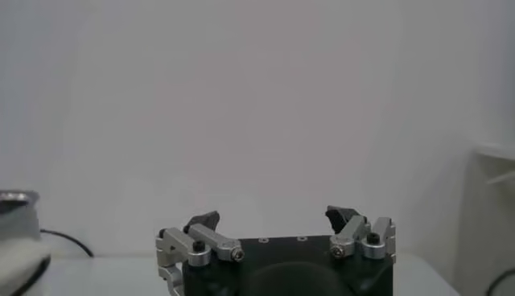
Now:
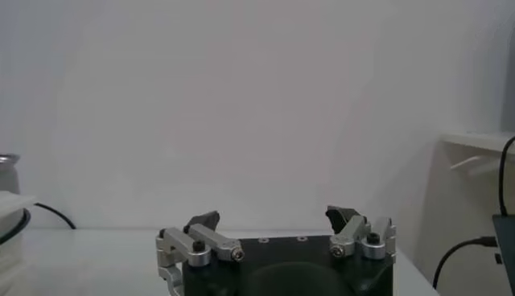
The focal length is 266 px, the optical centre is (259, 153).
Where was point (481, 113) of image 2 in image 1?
out of view
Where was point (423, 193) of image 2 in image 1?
[456, 209]
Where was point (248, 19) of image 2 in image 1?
[263, 38]
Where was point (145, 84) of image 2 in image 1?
[160, 107]
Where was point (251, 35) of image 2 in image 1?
[267, 54]
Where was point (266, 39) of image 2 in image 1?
[283, 56]
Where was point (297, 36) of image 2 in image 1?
[314, 52]
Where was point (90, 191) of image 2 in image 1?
[108, 218]
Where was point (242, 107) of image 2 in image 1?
[260, 127]
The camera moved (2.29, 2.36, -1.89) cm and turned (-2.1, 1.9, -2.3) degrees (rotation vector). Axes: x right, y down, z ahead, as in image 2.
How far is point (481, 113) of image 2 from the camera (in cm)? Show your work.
Same point in image 1: out of view, so can't triangulate
Depth by eye ≈ 52.3 cm
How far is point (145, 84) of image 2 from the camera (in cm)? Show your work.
Same point in image 1: (160, 107)
Lens distortion: small
With the camera's turn undone = (160, 107) rotated by (2.1, -1.9, 2.3) degrees = (151, 92)
Disparity in y = 92 − 84 = 8 px, too small to triangulate
Depth by eye ≈ 56.6 cm
